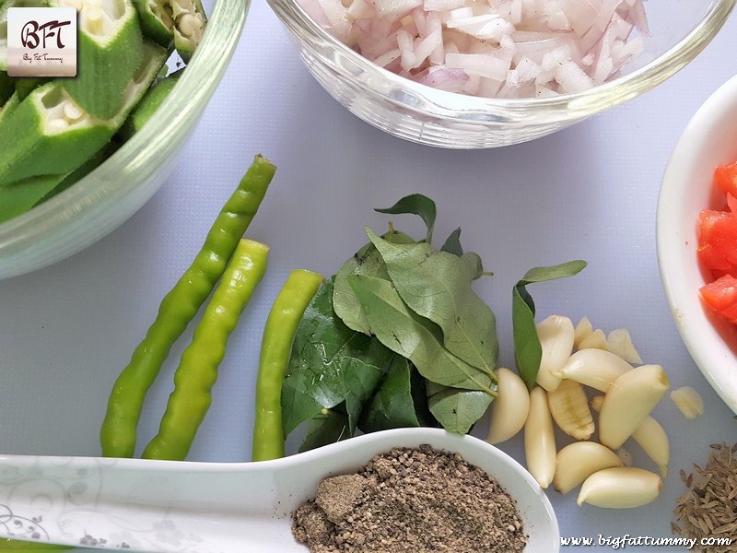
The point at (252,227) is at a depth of 302 mm.
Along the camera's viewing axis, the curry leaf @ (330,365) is 285 mm out.
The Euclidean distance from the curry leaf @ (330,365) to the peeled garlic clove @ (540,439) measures 57 mm.
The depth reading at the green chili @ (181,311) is 290 mm.
